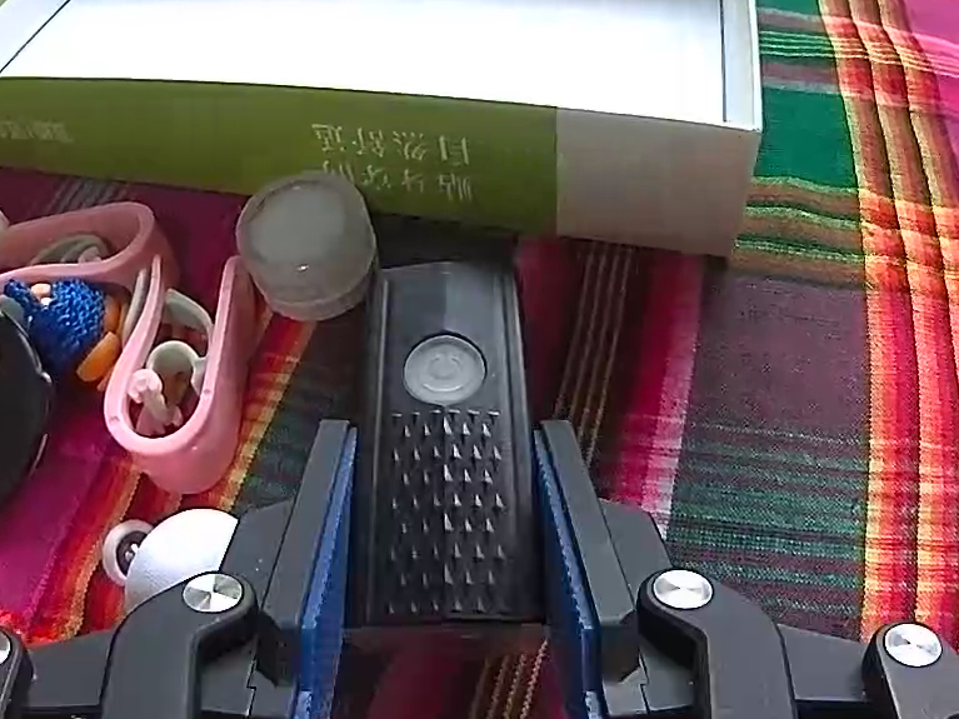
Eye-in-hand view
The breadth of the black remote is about 25 millimeters.
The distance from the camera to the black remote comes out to 113 millimeters.
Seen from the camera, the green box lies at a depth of 169 millimeters.
